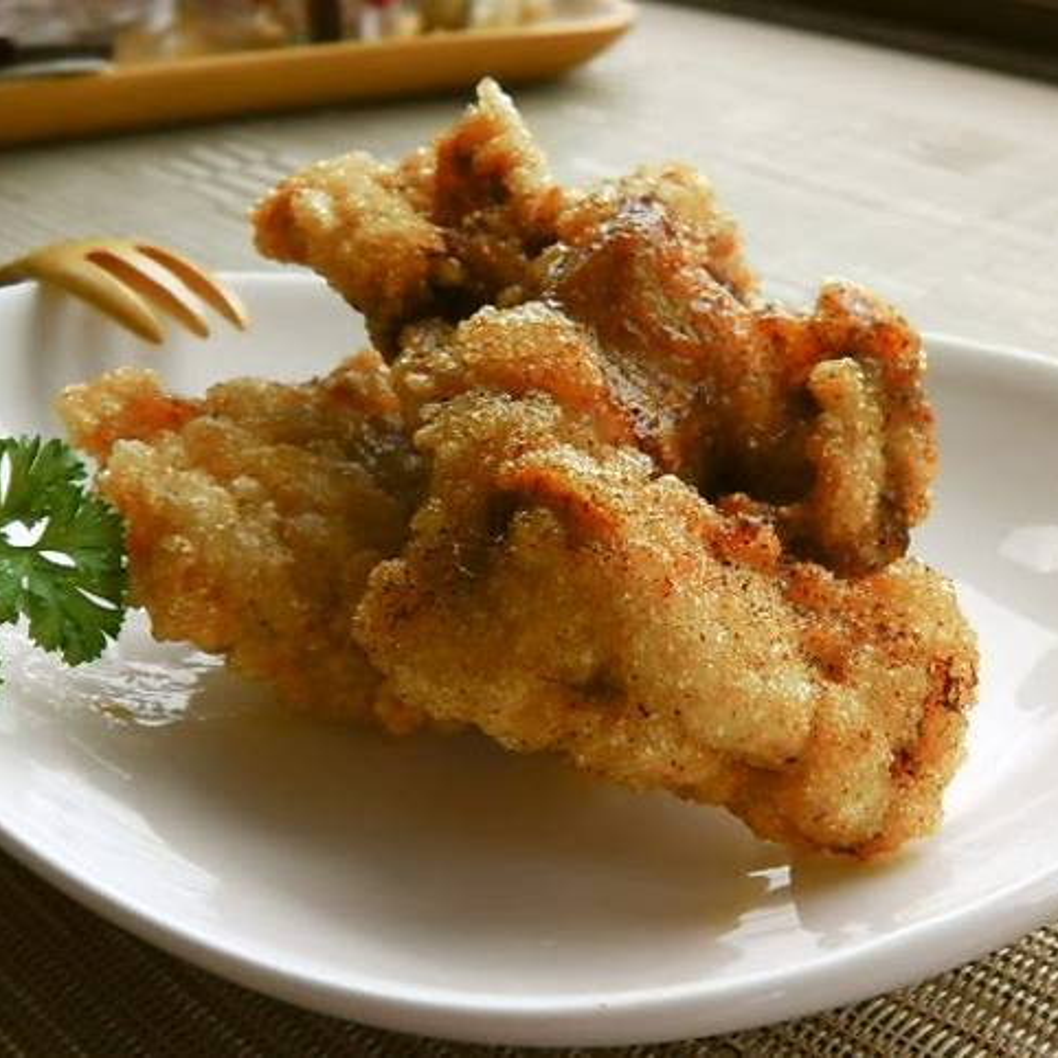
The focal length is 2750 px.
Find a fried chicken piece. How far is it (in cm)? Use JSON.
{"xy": [631, 325], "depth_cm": 33.8}
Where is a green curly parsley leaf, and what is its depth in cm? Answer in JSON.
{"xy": [49, 547], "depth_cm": 32.6}
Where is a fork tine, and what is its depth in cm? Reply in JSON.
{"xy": [150, 286], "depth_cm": 41.5}
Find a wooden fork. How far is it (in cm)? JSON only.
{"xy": [69, 271], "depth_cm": 41.3}
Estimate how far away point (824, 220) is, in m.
0.558
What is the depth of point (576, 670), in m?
0.304
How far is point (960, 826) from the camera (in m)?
0.318
